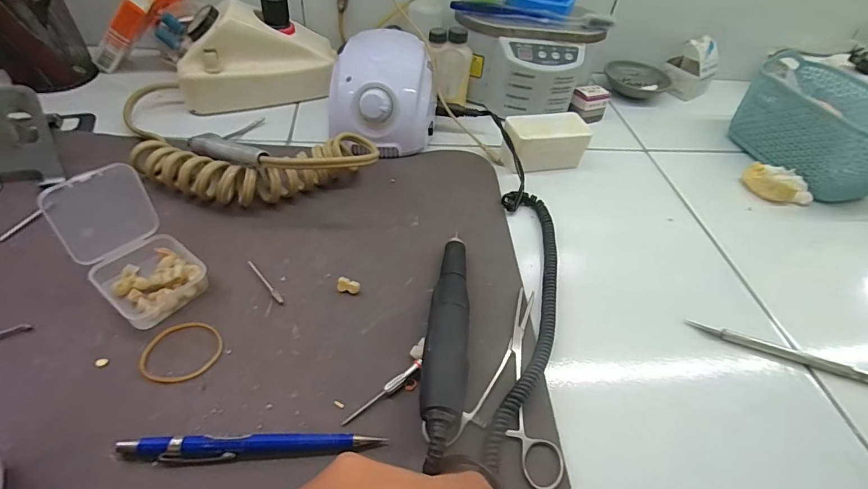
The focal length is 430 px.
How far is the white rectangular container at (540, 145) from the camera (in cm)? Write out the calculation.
Edges: (502, 145), (591, 139)
Real size across the line of sight ~ 9.4 cm
Apparent size = sqrt((591 - 502)**2 + (145 - 139)**2) = 89 px
Distance from the camera = focal length * real size / apparent size = 430 * 9.4 / 89 = 45.4 cm
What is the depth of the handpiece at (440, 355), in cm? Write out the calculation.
Edges: (454, 237), (437, 472)
Real size across the line of sight ~ 15.7 cm
Apparent size = sqrt((454 - 437)**2 + (472 - 237)**2) = 236 px
Distance from the camera = focal length * real size / apparent size = 430 * 15.7 / 236 = 28.6 cm
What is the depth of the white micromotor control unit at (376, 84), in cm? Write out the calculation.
Edges: (383, 28), (383, 157)
Real size across the line of sight ~ 13.3 cm
Apparent size = 157 - 28 = 129 px
Distance from the camera = focal length * real size / apparent size = 430 * 13.3 / 129 = 44.3 cm
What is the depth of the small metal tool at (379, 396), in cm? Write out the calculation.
Edges: (340, 426), (422, 362)
Real size across the line of sight ~ 6.4 cm
Apparent size = sqrt((422 - 340)**2 + (426 - 362)**2) = 104 px
Distance from the camera = focal length * real size / apparent size = 430 * 6.4 / 104 = 26.5 cm
